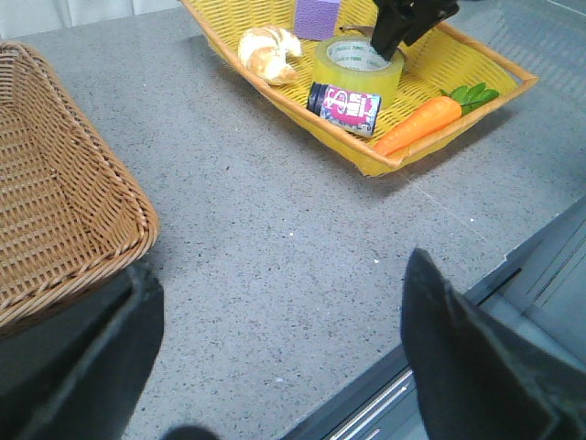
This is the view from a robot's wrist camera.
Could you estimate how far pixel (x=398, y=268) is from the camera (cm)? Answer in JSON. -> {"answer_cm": 39.7}
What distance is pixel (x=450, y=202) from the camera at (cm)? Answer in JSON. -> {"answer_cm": 46.4}
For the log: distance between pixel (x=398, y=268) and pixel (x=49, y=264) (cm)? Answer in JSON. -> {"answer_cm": 28.5}
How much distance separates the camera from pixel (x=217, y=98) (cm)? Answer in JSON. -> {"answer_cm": 56.4}
